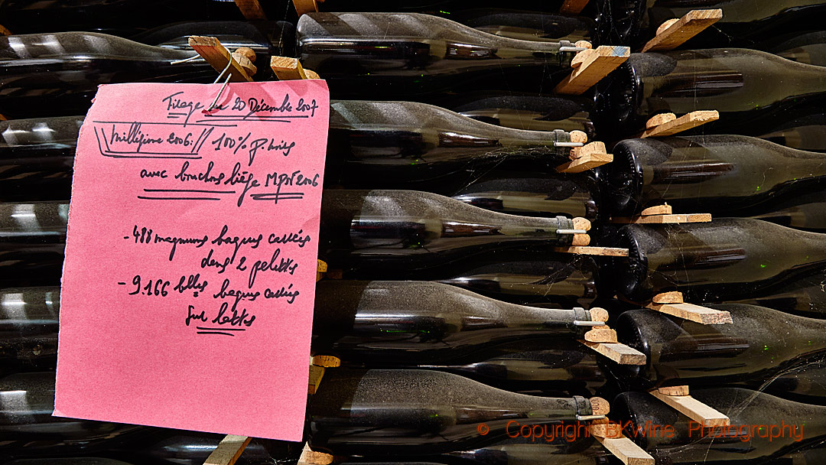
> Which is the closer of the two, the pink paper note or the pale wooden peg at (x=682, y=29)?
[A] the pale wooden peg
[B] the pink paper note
[B] the pink paper note
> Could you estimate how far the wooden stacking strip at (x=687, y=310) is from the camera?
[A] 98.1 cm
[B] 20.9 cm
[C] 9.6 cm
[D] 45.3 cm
[D] 45.3 cm
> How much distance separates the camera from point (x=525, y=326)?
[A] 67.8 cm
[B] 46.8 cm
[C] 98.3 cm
[B] 46.8 cm
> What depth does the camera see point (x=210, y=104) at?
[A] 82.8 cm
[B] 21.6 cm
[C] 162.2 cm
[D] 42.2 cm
[D] 42.2 cm
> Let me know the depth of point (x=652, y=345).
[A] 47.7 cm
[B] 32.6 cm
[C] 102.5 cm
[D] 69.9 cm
[A] 47.7 cm
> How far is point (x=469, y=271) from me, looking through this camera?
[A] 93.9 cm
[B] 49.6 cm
[B] 49.6 cm
